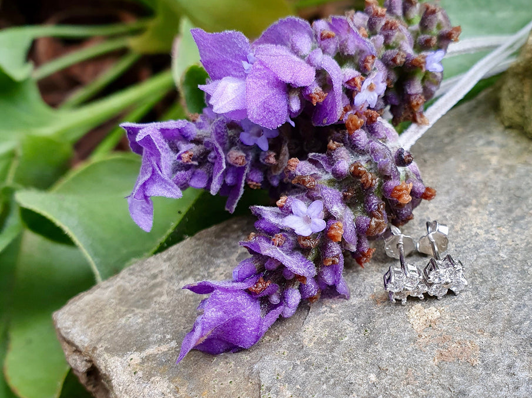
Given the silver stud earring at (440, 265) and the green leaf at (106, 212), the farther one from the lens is the green leaf.
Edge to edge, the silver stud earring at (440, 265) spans 0.6 centimeters.
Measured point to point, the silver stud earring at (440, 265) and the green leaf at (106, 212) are 6.4 centimeters apart.
